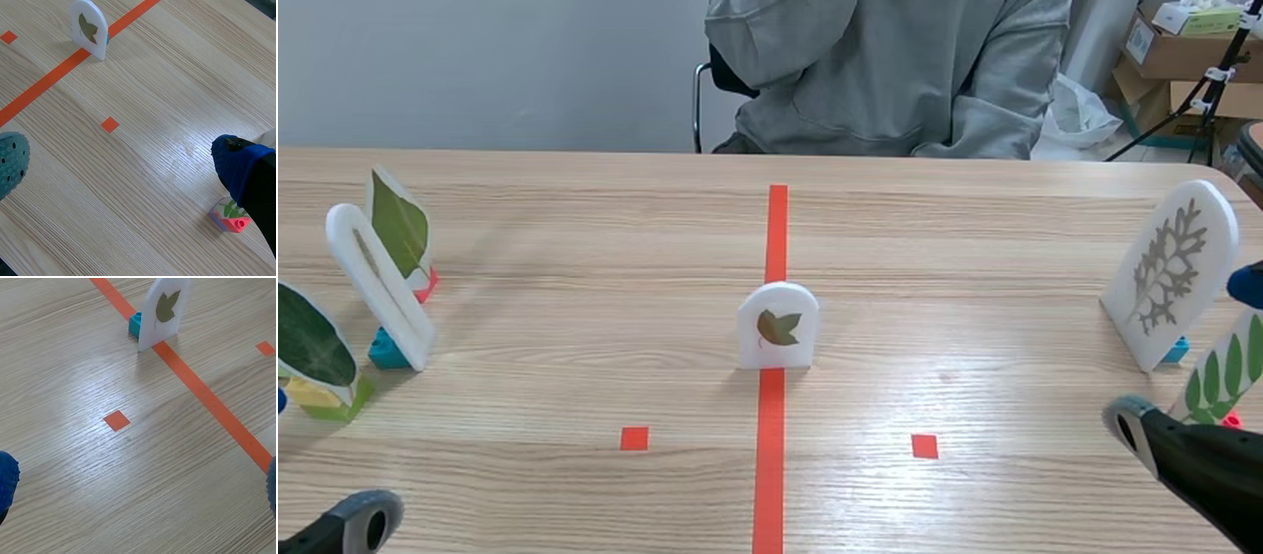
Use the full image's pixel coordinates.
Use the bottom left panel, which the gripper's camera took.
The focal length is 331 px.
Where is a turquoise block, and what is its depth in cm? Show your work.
Position in the image: (135, 324)
Opposite edges: (133, 337), (135, 313)
Apparent size = sqrt((135 - 133)^2 + (337 - 313)^2) = 24 px
Physical size ≈ 2.6 cm
Depth = focal length * physical size / apparent size = 331 * 2.6 / 24 = 35.9 cm
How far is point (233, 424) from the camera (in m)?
0.342
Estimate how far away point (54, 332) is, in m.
0.385
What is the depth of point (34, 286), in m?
0.422
